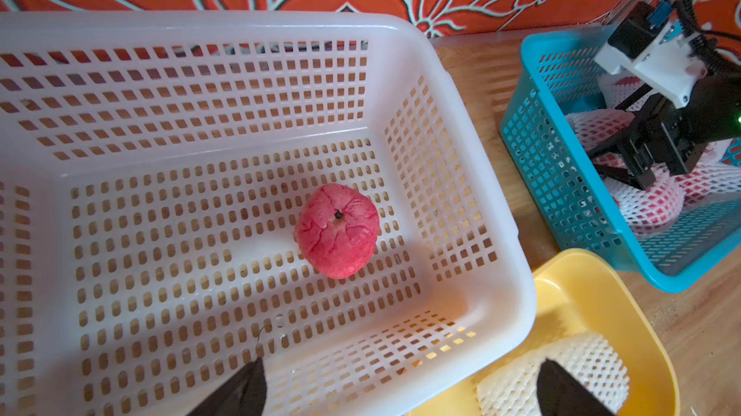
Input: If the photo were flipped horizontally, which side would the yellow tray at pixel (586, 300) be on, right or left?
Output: Left.
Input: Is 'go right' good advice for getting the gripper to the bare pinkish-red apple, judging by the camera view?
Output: No.
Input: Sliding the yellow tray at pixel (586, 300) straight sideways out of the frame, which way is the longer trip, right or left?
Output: Left.
